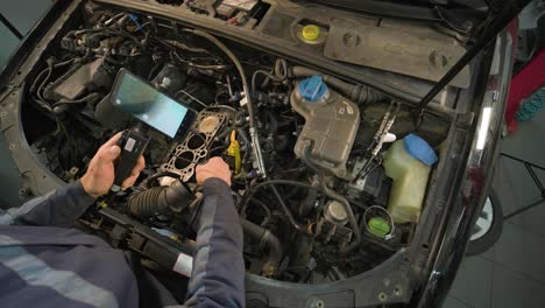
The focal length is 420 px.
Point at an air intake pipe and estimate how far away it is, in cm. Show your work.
Position in the image: (161, 200)
Opposite edges: (128, 207), (192, 194)
Size in the image = √((192 − 128)² + (207 − 194)²) = 65 px
Actual size ≈ 16.4 cm
Distance = focal length × actual size ÷ size in the image = 420 × 16.4 ÷ 65 = 106.0 cm
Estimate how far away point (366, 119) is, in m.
1.15
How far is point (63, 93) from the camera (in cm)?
130.7
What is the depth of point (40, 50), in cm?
140.4
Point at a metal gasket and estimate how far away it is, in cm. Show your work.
Position in the image: (193, 145)
Opposite edges: (172, 172), (219, 112)
Size in the image = √((219 − 172)² + (172 − 112)²) = 76 px
Actual size ≈ 21.8 cm
Distance = focal length × actual size ÷ size in the image = 420 × 21.8 ÷ 76 = 120.5 cm
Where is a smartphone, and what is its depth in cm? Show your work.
Position in the image: (150, 105)
Opposite edges: (114, 83), (189, 127)
Size in the image = √((189 − 114)² + (127 − 83)²) = 87 px
Actual size ≈ 22.7 cm
Distance = focal length × actual size ÷ size in the image = 420 × 22.7 ÷ 87 = 109.6 cm
